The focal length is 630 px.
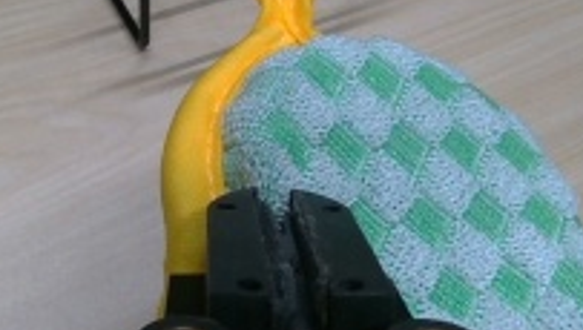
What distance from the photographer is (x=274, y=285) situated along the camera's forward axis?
83 millimetres

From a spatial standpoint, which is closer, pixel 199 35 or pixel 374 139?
pixel 374 139

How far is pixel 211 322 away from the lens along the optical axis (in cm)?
7.4

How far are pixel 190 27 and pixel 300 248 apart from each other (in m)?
0.19

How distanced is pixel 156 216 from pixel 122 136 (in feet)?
0.12

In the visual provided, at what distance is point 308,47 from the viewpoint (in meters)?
0.16

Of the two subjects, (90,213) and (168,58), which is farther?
(168,58)

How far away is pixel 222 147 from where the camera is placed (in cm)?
14.0

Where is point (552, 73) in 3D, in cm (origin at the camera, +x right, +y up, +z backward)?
(11.6, 4.1, -29.9)

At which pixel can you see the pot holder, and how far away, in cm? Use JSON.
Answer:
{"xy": [414, 199], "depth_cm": 14.0}

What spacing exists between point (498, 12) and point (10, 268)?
24.7 centimetres

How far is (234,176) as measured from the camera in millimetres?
134

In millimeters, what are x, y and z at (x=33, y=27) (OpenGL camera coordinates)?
(-106, 57, -250)

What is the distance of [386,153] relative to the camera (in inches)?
5.75

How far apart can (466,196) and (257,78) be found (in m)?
0.06

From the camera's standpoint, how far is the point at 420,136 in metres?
0.15

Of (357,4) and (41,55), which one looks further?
(357,4)

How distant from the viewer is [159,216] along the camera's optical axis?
216 millimetres
